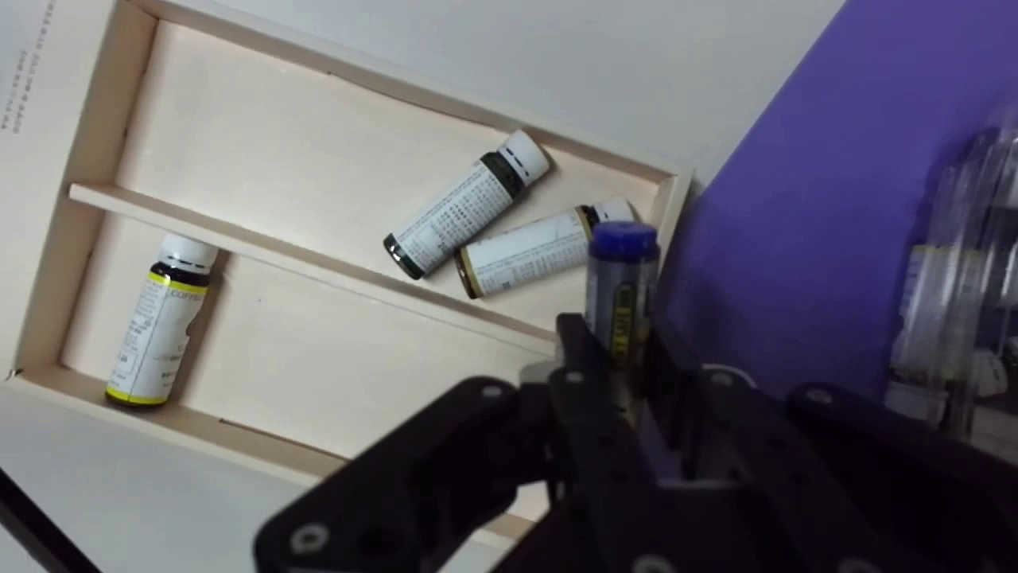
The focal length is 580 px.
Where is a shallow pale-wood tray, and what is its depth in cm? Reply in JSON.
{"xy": [220, 132], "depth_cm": 26.9}
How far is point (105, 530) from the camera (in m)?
0.279
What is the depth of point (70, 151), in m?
0.245
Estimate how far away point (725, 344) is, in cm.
27.2
